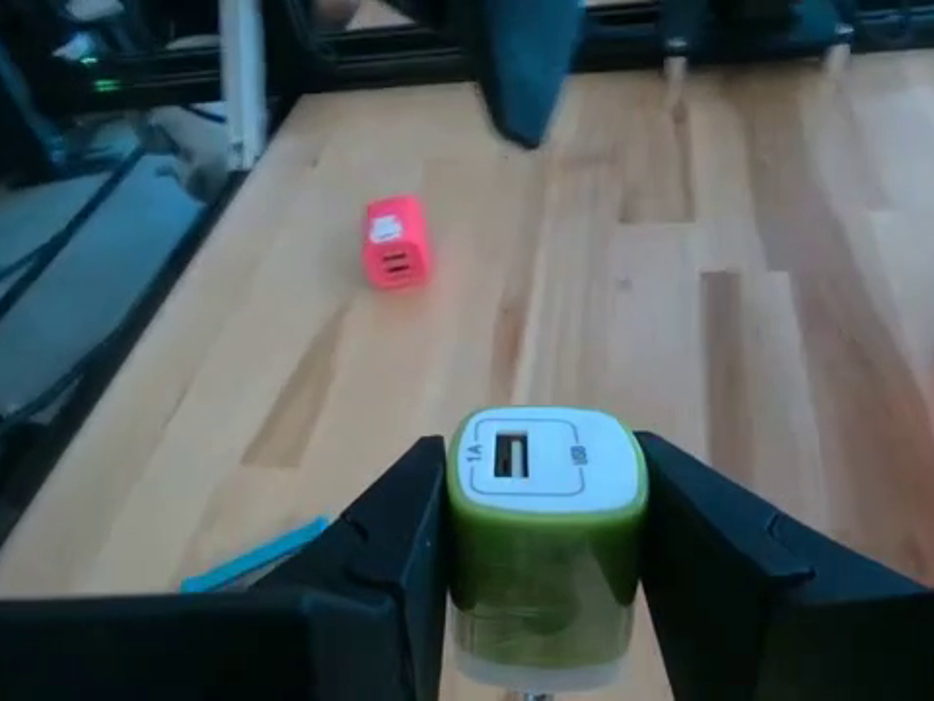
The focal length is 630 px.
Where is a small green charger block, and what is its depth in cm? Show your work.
Location: (547, 483)
Opposite edges: (452, 550), (637, 550)
Size in the image = 637 - 452 = 185 px
True size ≈ 2.5 cm
Depth = focal length * true size / size in the image = 630 * 2.5 / 185 = 8.5 cm
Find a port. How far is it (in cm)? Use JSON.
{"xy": [508, 441], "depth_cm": 9.7}
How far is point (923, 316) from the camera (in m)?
0.29
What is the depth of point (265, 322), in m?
0.36
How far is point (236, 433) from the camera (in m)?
0.31
